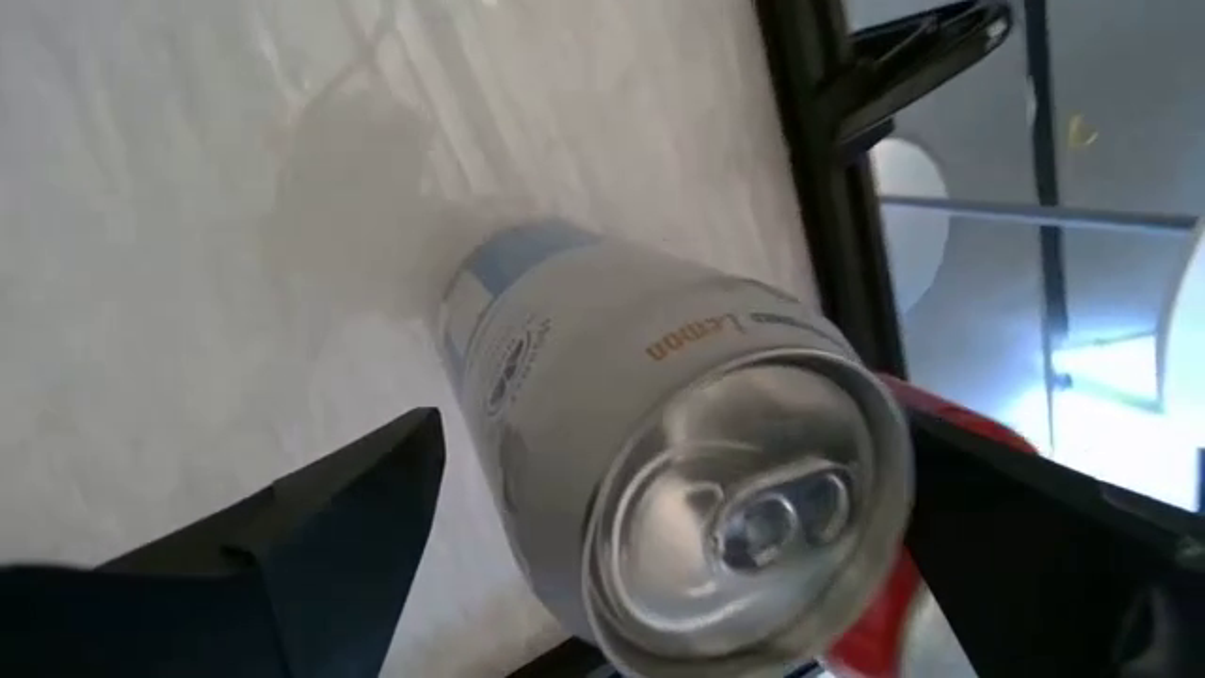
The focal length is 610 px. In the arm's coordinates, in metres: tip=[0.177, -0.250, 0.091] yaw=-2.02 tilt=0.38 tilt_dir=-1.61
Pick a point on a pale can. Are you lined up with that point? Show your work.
Pale can: pixel (659, 452)
Spot straight below the gripper: (659, 444)
Error right in the image: about -0.012 m
Error up in the image: about 0.010 m
Image right, in the arm's axes = (cos(yaw), sin(yaw)) = (cos(-2.02), sin(-2.02)) = (-0.434, -0.901)
Image up, in the arm's axes = (-sin(yaw), cos(yaw)) = (0.901, -0.434)
Move = error right * image right + error up * image up = -0.012 * (-0.434, -0.901) + 0.010 * (0.901, -0.434) = (0.014, 0.006) m
New position = tip + move = (0.177, -0.250) + (0.014, 0.006) = (0.191, -0.244) m
Length of the move = sqrt(0.014^2 + 0.006^2) = 0.015 m
Lined up (within 0.02 m)? 0.015 < 0.02, so yes
